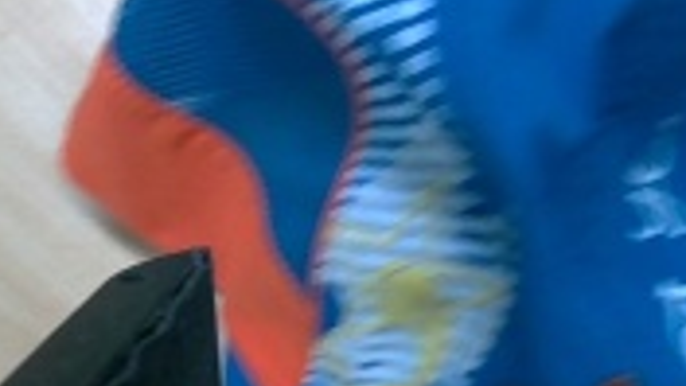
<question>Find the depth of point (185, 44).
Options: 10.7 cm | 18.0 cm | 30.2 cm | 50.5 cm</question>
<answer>18.0 cm</answer>
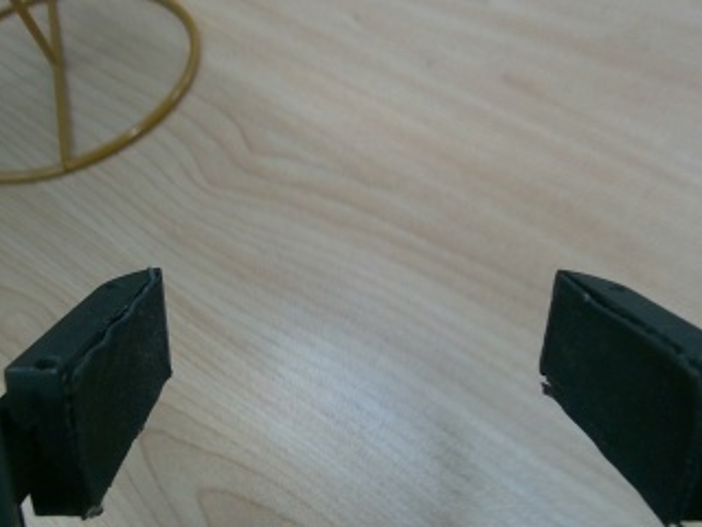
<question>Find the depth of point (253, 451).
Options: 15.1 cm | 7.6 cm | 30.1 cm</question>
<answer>15.1 cm</answer>
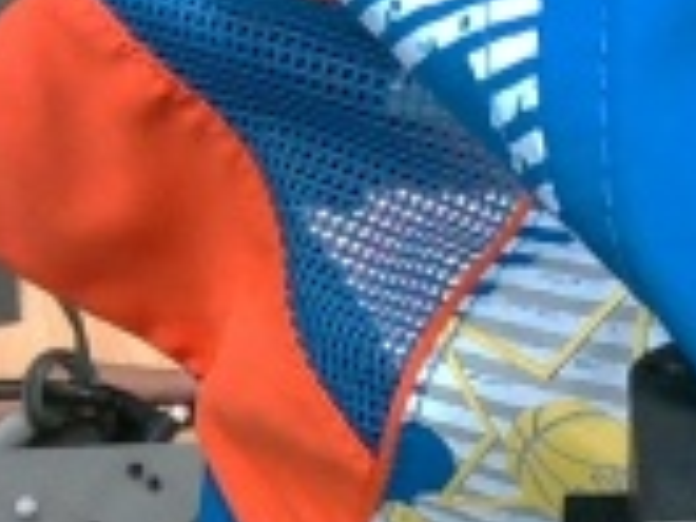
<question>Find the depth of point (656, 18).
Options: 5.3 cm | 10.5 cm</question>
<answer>10.5 cm</answer>
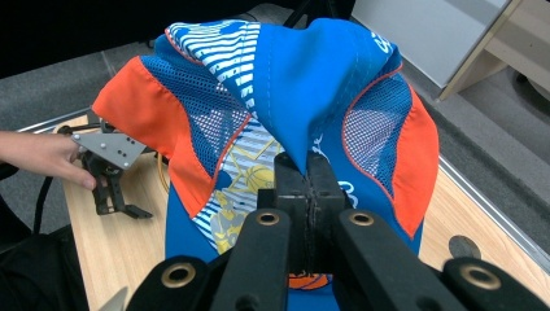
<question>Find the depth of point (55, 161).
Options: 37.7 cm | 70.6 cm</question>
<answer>37.7 cm</answer>
